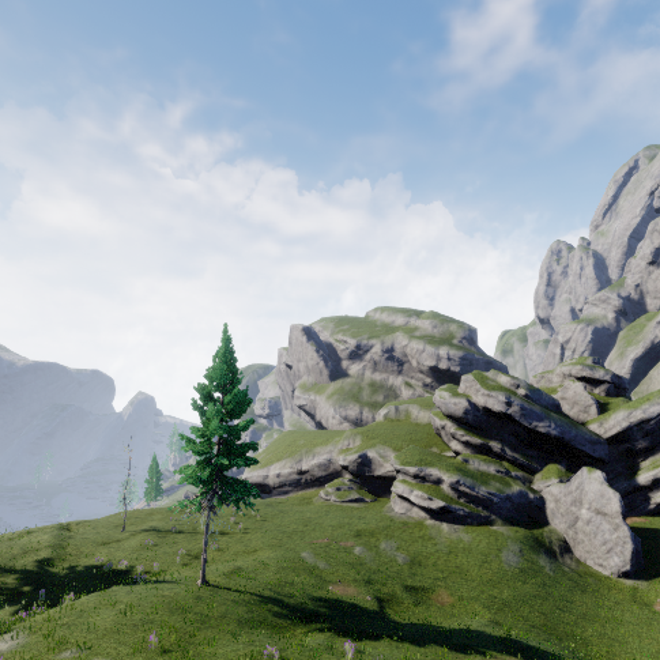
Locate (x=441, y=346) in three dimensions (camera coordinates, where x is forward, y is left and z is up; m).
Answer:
(72.49, -18.90, -3.26)

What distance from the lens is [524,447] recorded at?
46.8 m

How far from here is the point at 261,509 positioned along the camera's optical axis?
43.8 metres

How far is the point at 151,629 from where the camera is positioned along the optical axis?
18617 millimetres

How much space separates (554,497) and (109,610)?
128 ft

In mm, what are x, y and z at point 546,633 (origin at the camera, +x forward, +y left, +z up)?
(25618, -13804, -19476)

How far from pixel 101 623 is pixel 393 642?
13.9 meters

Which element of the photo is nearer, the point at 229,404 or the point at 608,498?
the point at 229,404

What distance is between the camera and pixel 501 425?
154ft

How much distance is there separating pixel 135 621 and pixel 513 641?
65.6 ft

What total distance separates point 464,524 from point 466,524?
0.41ft

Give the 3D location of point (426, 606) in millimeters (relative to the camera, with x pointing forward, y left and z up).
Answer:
(27592, -6524, -18760)

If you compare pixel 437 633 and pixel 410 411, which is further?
pixel 410 411

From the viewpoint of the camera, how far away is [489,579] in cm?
3171

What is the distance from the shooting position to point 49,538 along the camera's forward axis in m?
34.9

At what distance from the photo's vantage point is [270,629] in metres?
21.1

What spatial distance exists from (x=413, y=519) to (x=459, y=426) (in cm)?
1266

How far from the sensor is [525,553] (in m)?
35.4

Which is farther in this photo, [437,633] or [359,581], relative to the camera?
[359,581]

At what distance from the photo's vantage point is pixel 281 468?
186 feet

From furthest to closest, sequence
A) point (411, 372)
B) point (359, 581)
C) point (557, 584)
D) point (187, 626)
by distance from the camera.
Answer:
point (411, 372) > point (557, 584) > point (359, 581) > point (187, 626)

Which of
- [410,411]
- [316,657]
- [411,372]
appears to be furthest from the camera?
[411,372]

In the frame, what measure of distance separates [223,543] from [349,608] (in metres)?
13.9
